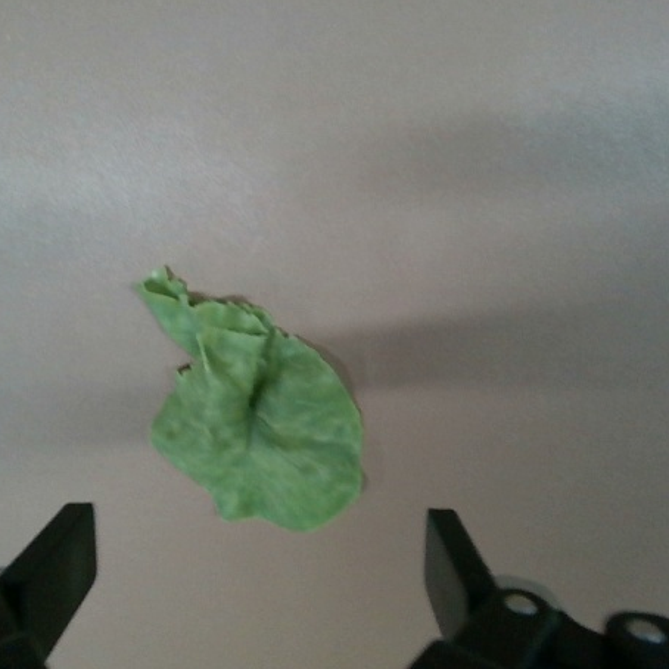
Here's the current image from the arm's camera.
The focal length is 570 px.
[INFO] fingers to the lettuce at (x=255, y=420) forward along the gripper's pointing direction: 11.7 centimeters
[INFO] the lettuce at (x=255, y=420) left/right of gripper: left
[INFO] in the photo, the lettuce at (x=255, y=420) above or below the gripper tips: above
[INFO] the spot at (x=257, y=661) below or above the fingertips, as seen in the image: below
